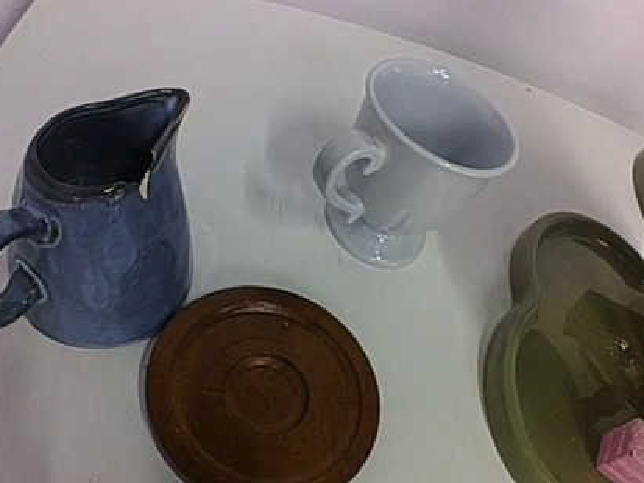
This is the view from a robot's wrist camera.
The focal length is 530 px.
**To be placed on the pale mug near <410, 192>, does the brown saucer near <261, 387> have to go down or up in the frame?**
Up.

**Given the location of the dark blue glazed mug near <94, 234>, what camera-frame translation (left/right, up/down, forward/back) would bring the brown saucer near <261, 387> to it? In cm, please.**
5.4 centimeters to the left, 6.5 centimeters up, 5.8 centimeters back.

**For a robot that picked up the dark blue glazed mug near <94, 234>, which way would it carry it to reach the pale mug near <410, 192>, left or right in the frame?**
Right.

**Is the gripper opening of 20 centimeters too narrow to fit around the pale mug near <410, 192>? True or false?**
False.

